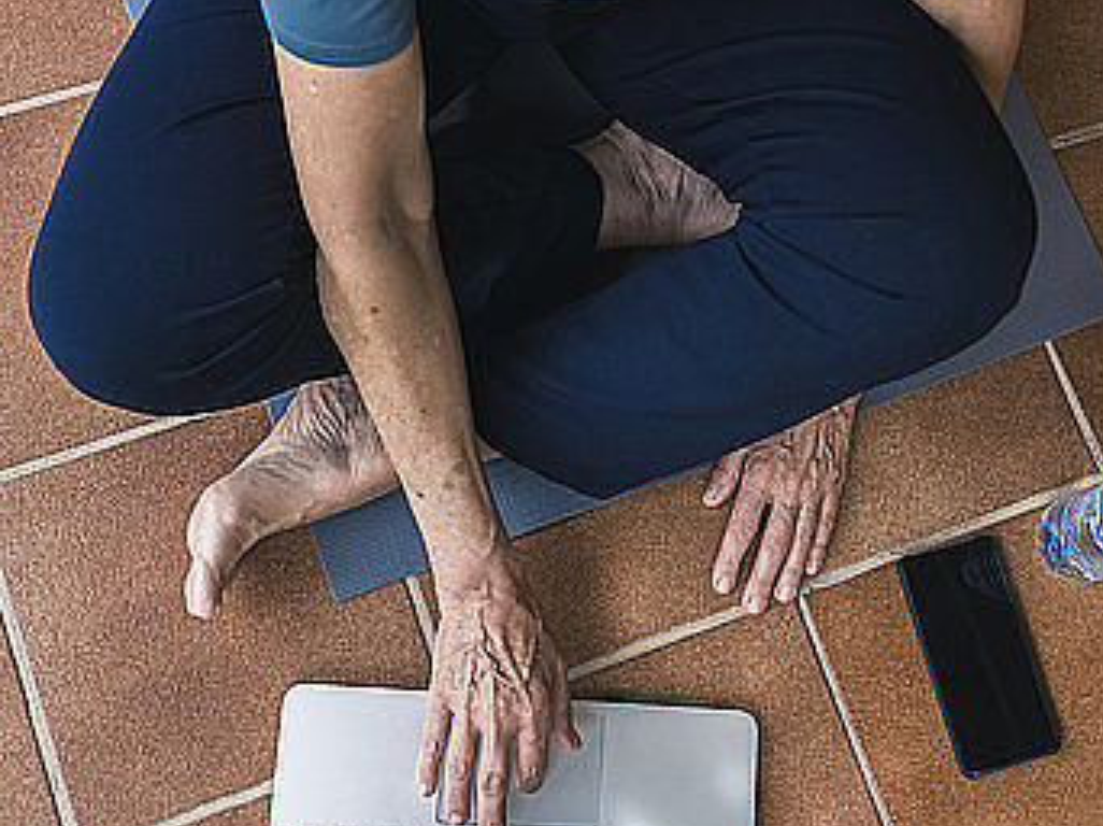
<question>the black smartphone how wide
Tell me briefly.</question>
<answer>0.07 m or so.</answer>
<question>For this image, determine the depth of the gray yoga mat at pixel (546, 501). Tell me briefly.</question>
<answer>About 1.83 m from the camera.</answer>
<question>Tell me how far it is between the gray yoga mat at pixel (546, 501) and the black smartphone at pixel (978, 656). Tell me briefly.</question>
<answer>Just about 0.31 m.</answer>
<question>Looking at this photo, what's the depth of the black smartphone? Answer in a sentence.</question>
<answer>The black smartphone sits about 1.84 m away.</answer>
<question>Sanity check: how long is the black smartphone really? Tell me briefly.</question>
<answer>Looks like 0.15 m.</answer>
